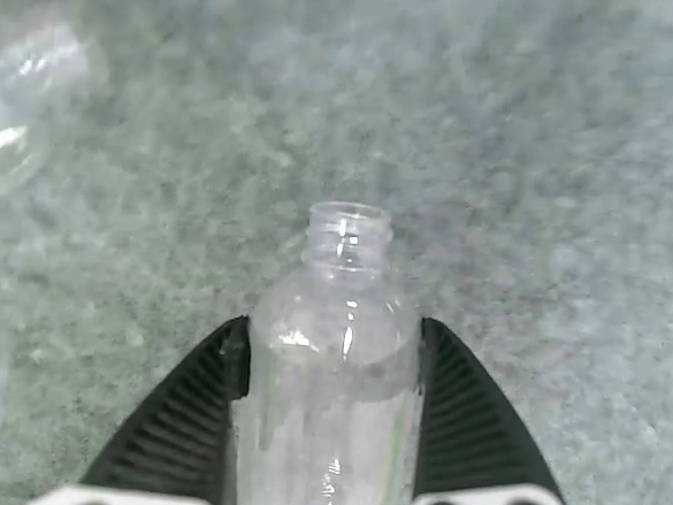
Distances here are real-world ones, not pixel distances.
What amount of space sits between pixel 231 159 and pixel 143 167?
0.078 ft

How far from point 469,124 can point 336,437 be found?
0.317 ft

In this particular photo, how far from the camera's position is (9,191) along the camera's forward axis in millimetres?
142

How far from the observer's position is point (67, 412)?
16.1 centimetres

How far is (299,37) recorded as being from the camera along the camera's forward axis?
0.139m

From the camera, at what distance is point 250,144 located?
14.5 cm

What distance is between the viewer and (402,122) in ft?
0.485

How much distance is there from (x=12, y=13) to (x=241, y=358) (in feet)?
0.338

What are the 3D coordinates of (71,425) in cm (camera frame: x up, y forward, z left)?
(-5.3, 16.2, 8.1)

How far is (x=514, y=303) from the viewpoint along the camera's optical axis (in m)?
0.168

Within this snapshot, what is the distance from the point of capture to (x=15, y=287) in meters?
0.149

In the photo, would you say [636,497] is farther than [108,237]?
Yes

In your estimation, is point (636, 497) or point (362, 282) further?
point (636, 497)

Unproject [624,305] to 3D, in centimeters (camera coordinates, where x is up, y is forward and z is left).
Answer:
(-1.8, 17.2, -9.7)

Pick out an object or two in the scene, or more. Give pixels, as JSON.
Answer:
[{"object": "clear bottle", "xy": [344, 246]}]

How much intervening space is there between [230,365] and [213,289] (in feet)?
0.152

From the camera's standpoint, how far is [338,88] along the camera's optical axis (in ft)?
0.470
